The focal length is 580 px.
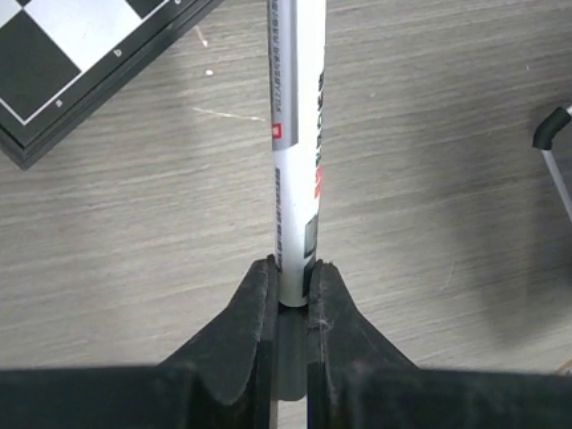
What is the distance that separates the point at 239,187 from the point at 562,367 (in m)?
0.257

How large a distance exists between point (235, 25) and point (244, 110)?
0.042 meters

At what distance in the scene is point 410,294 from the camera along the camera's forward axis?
34.9 cm

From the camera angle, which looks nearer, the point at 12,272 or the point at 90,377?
the point at 90,377

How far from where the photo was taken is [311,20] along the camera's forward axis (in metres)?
0.096

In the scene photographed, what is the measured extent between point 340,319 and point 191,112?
0.213m

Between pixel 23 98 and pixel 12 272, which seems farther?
pixel 12 272

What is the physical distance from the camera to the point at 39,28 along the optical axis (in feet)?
0.816

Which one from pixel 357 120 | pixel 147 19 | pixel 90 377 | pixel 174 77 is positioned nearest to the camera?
pixel 90 377

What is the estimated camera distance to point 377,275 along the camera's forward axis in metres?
0.341

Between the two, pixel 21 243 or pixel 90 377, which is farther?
pixel 21 243

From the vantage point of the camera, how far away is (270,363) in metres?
0.081

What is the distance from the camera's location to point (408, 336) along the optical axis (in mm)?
358

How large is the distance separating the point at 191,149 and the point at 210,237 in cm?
4.9

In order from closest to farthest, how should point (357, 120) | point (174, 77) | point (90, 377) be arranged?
point (90, 377) < point (174, 77) < point (357, 120)

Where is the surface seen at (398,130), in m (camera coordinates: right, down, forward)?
(0.063, -0.046, 0.315)

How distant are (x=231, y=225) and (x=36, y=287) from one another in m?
0.108

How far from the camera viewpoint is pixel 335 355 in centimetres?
8.4

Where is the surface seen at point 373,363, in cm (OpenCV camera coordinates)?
(1.2, 2.1, 8.1)

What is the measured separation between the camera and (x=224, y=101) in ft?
0.962

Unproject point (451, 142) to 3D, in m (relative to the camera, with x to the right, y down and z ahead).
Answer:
(0.095, -0.041, 0.323)

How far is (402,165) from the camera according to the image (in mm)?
322

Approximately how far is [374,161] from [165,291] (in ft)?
0.449
